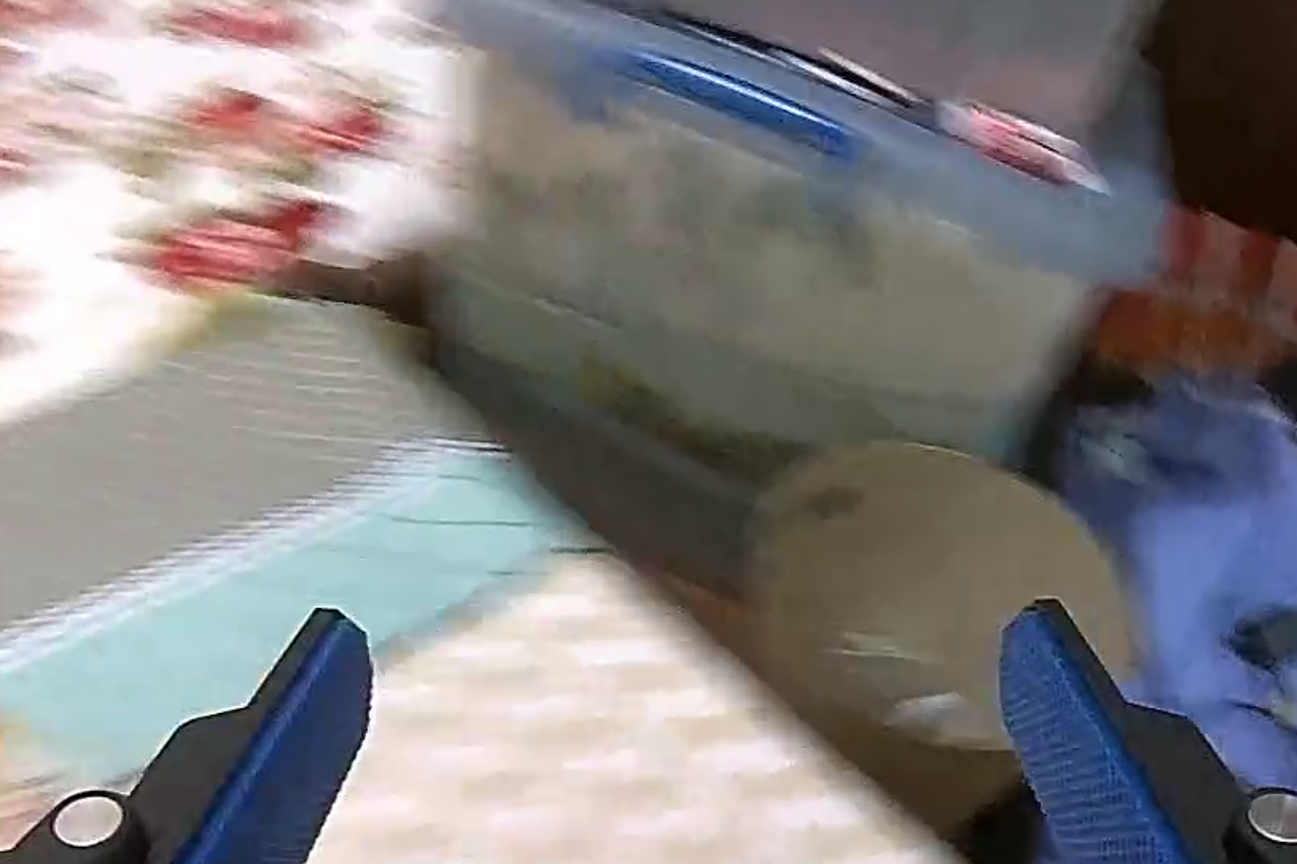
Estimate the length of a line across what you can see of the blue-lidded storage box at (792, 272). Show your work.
True size: about 38.7 cm
Edge pixels: (468, 189), (1075, 345)
Size in pixels = sqrt((1075 - 468)^2 + (345 - 189)^2) = 627 px
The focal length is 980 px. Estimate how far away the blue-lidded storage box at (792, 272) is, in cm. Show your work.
Distance from the camera = focal length * true size / size in pixels = 980 * 38.7 / 627 = 60.5 cm
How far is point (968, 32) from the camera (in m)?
0.509
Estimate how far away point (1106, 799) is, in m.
0.082
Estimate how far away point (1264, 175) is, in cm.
108.3
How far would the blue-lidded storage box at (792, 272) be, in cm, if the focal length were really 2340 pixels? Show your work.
Distance from the camera = focal length * true size / size in pixels = 2340 * 38.7 / 627 = 144.4 cm
